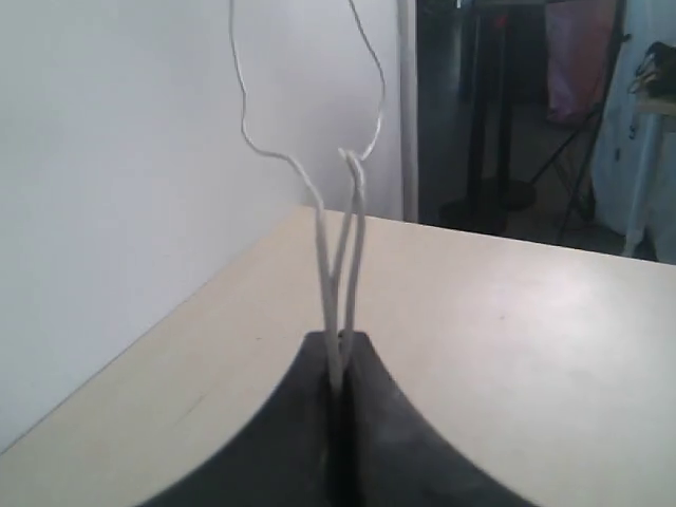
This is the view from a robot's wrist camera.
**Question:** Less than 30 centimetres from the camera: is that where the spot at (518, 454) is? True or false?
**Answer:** False

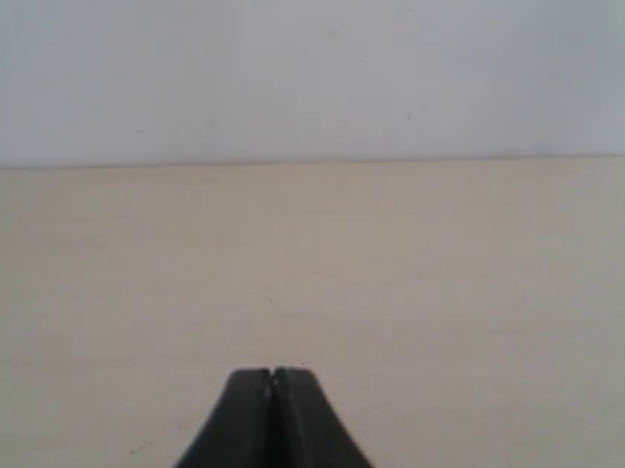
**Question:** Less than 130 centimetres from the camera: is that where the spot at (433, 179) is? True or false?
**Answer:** True

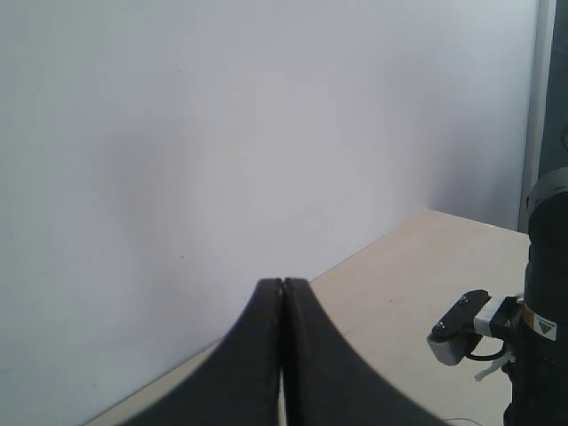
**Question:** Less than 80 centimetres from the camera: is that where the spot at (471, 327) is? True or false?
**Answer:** True

